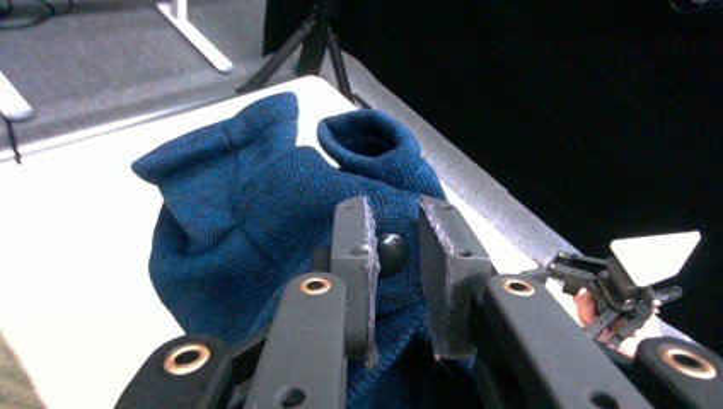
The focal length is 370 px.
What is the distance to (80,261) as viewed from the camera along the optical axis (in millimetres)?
356

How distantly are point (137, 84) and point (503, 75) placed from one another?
133.4 cm

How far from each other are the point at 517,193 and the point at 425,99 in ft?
1.700

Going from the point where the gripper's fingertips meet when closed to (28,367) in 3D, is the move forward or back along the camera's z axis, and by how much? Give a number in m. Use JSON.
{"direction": "forward", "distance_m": 0.183}

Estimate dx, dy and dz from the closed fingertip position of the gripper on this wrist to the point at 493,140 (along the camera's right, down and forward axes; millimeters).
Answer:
(483, -248, 1267)

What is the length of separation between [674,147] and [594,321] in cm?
91.3

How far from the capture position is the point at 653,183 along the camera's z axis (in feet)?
3.582

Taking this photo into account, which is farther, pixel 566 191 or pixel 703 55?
pixel 566 191

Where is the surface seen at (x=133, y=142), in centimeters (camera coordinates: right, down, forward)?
(-28.4, -7.8, 45.8)

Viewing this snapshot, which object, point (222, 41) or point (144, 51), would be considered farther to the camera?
point (222, 41)

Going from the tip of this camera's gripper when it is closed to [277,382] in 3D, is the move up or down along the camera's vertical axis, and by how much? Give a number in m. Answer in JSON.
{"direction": "down", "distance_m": 0.017}

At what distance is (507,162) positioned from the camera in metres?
1.381

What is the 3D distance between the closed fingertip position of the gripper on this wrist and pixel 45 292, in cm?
37.3

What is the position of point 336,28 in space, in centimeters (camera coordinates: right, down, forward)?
(-10.9, -77.3, 161.3)

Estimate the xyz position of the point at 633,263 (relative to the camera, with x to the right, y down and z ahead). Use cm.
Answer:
(28.5, 6.1, 38.5)

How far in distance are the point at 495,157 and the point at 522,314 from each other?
1.438m

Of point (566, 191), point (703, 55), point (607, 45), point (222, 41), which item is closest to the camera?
point (703, 55)

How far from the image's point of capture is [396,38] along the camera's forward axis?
57.93 inches

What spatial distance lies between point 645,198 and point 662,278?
3.120ft

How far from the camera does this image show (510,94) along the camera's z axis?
4.132 feet

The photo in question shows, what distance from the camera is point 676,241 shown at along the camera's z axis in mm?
379

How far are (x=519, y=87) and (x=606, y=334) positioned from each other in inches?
40.39

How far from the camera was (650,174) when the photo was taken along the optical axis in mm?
1088

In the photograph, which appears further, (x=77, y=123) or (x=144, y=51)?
(x=144, y=51)

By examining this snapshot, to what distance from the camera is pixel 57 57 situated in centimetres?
133.5

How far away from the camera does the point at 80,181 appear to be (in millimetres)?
405

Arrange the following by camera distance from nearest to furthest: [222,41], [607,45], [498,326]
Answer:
1. [498,326]
2. [607,45]
3. [222,41]
